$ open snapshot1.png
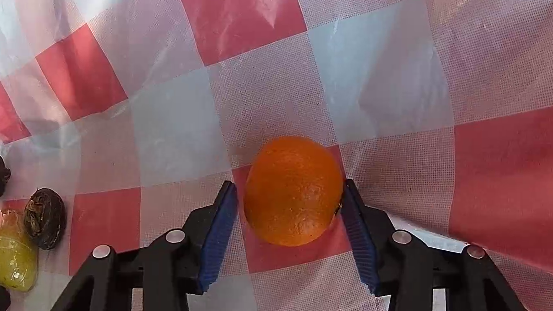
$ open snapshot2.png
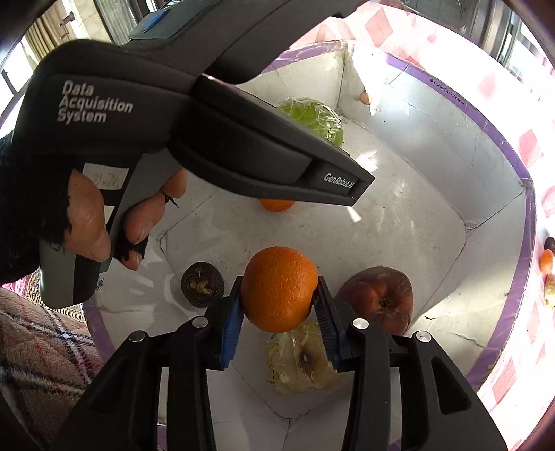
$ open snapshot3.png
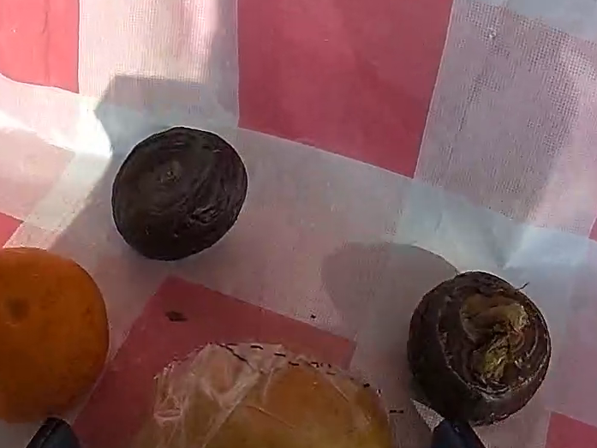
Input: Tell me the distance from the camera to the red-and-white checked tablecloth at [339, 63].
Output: 13.1 centimetres
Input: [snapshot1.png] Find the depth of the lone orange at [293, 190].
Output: 8.9 centimetres
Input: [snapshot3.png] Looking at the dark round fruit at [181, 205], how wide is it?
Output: 3.9 centimetres
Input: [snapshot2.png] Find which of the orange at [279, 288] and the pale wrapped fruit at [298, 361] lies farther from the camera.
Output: the pale wrapped fruit
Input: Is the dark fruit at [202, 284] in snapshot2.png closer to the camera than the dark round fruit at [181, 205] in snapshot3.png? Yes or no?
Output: no
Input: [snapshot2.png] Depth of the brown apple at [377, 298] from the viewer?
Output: 12.9 centimetres
